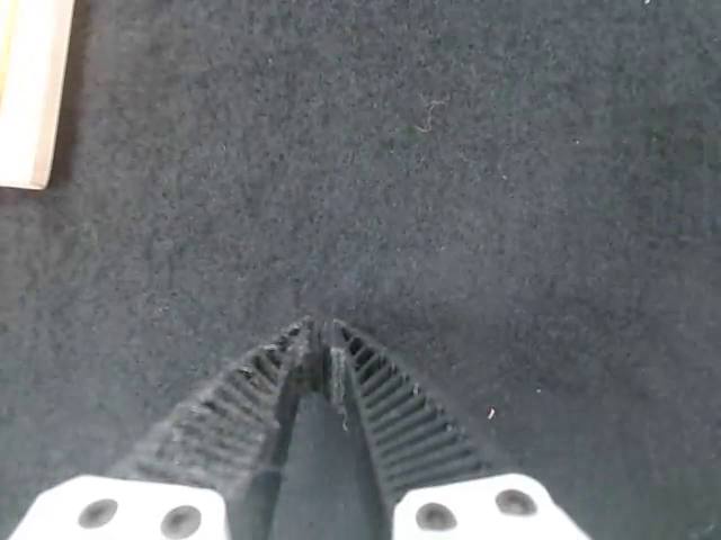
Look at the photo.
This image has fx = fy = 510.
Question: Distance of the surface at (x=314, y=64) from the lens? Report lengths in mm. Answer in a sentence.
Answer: In this image, the depth of the surface at (x=314, y=64) is roughly 143 mm.

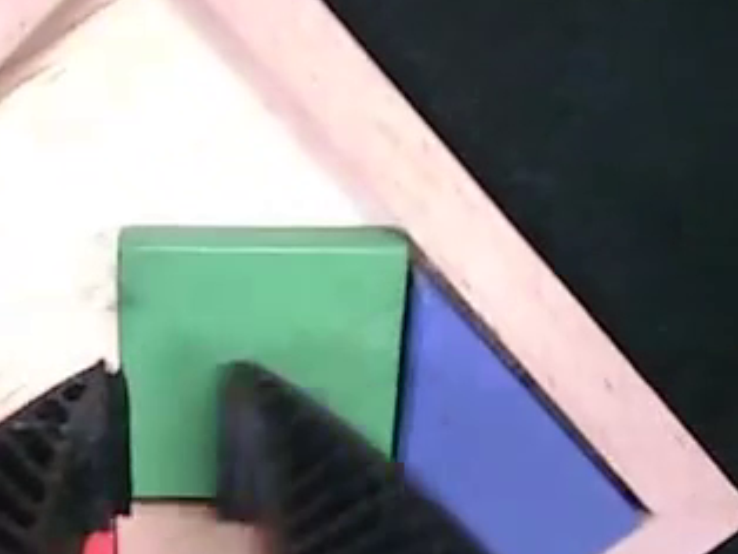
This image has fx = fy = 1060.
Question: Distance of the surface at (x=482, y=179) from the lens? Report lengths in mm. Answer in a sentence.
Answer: In this image, the depth of the surface at (x=482, y=179) is roughly 147 mm.

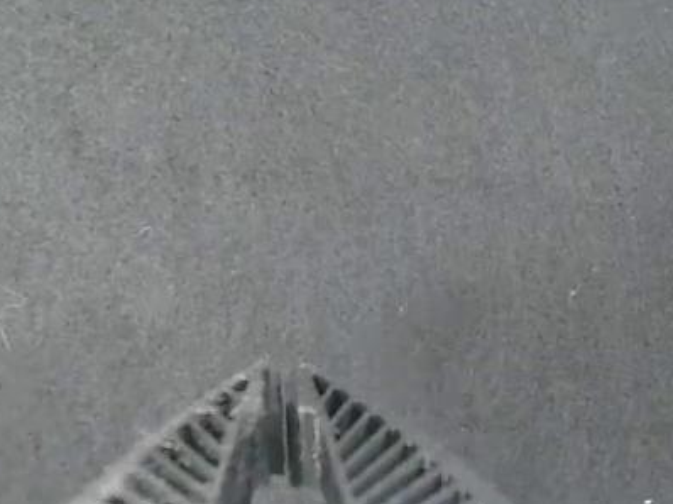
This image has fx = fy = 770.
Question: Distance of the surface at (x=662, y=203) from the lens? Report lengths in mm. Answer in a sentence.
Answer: In this image, the depth of the surface at (x=662, y=203) is roughly 183 mm.

